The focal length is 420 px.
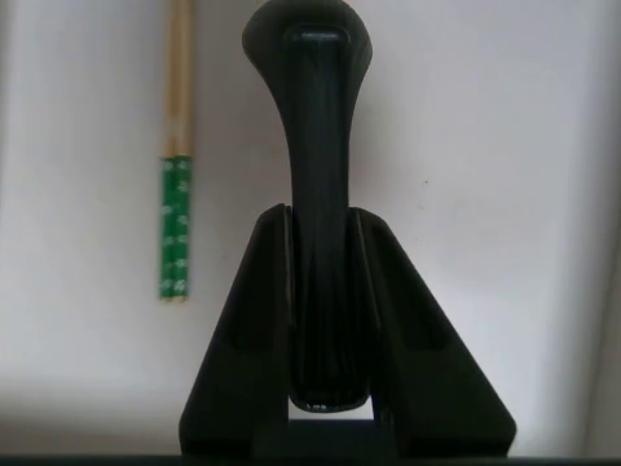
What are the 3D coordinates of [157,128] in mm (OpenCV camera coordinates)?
(-82, -56, 222)

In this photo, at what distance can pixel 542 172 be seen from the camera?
0.236 metres

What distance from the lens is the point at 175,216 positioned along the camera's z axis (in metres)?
0.221

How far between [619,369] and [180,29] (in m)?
0.283

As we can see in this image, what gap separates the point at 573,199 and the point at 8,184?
0.980 ft

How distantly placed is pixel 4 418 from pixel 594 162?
0.343 m

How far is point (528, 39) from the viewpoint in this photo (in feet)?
0.726

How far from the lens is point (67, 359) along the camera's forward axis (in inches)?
8.66

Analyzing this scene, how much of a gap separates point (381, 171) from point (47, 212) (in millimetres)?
177

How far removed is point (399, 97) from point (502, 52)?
0.187 ft

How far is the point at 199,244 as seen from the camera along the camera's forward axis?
0.739 ft

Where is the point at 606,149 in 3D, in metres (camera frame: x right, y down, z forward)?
(0.154, -0.044, 0.228)

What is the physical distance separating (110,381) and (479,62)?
0.846ft

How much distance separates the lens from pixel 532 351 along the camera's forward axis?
0.779ft

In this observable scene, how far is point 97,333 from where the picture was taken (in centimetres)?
22.2

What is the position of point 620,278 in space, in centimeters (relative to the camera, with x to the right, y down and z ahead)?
(15.6, 2.3, 22.0)

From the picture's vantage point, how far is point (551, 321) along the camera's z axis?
9.34 inches

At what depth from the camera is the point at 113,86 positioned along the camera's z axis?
0.715ft
